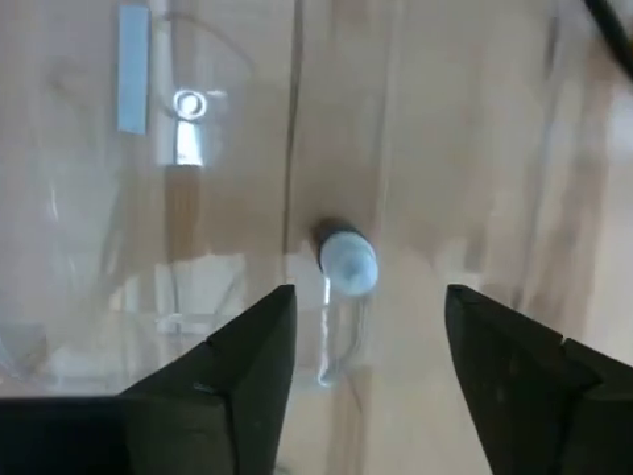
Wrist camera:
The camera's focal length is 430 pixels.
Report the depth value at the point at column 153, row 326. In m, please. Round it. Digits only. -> 0.17
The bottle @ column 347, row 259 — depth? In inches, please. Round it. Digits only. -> 6
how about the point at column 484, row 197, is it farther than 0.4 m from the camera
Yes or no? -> No.
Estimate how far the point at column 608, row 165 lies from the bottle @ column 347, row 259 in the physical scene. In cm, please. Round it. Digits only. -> 13
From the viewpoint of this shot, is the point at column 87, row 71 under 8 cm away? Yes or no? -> No.
